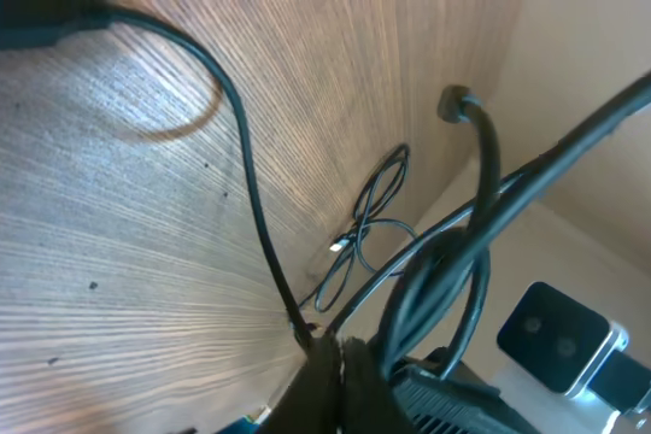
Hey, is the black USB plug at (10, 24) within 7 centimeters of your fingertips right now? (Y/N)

N

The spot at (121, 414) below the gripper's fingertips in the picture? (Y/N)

Y

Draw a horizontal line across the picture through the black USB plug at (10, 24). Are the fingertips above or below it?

below

